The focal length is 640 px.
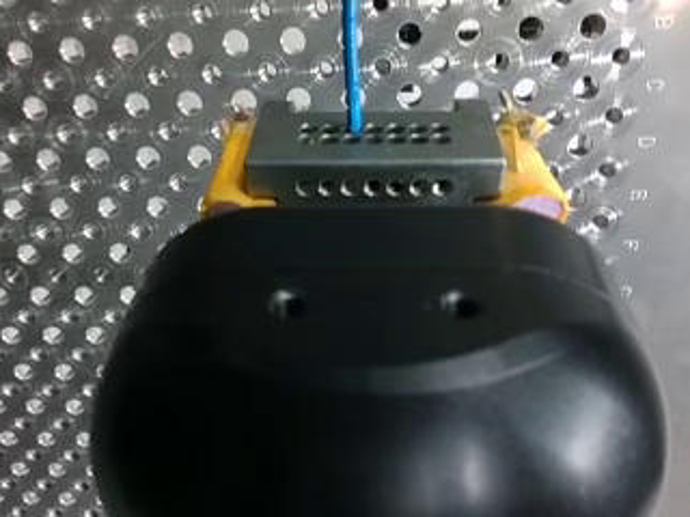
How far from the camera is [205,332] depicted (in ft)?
0.24

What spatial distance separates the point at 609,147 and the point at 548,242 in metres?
0.17

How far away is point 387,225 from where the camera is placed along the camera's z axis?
0.09m

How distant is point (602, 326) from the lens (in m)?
0.08

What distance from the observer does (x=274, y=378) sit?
70mm

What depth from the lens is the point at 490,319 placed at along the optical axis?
0.07m

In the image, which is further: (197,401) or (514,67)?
(514,67)

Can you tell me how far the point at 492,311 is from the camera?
75 millimetres

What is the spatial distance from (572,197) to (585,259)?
6.56 inches

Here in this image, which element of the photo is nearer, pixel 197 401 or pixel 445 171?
pixel 197 401

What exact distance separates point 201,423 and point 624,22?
0.20 m

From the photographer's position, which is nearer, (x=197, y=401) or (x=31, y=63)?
(x=197, y=401)

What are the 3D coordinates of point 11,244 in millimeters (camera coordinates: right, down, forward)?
(-140, -6, 273)

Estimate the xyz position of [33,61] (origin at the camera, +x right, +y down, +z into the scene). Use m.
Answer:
(-0.114, -0.072, 0.238)

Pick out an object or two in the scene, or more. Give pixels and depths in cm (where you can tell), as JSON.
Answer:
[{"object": "blue cable", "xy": [354, 54]}, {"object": "connector", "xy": [376, 156], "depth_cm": 11.8}]

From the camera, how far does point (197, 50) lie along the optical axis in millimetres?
231

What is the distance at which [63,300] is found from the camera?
0.28m

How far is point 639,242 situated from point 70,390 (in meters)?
0.26
